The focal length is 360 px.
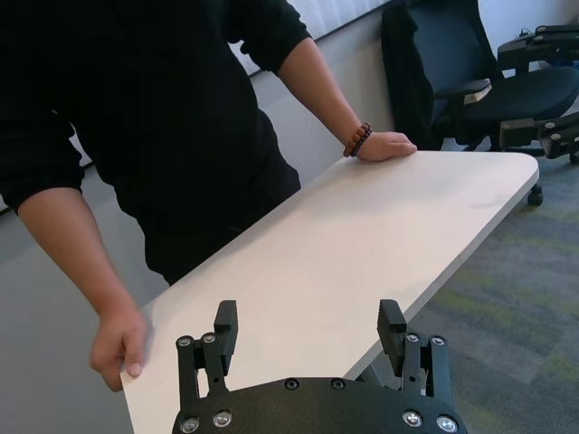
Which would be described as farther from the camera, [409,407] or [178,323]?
[178,323]

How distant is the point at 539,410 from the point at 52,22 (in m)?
1.310

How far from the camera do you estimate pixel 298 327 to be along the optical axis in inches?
15.85

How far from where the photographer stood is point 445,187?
0.507m

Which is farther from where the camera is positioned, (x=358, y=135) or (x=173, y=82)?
(x=358, y=135)

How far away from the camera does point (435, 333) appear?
48.53 inches

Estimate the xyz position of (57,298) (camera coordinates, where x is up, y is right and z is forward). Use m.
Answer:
(-0.250, -0.729, 1.125)

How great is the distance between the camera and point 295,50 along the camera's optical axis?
65.9 cm

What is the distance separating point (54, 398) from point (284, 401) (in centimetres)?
142.0

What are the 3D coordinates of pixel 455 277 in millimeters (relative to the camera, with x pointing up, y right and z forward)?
(-225, 678, 1408)

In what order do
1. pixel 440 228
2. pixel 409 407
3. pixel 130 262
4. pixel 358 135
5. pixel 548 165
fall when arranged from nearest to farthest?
pixel 409 407 < pixel 440 228 < pixel 358 135 < pixel 130 262 < pixel 548 165

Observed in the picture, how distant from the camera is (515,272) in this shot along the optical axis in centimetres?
129.9

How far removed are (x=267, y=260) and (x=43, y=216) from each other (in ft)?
1.083

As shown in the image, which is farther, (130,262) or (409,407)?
(130,262)

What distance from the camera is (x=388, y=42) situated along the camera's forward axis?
1560mm

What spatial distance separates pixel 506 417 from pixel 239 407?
1.124 m

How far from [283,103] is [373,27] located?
606mm

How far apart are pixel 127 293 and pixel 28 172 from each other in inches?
8.72

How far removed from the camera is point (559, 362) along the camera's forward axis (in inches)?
38.85

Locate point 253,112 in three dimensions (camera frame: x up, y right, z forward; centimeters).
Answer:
(20.8, -6.1, 68.3)

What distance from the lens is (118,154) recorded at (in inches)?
23.71

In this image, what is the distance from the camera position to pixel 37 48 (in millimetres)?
484

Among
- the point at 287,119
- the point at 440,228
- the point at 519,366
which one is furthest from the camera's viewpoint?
the point at 287,119
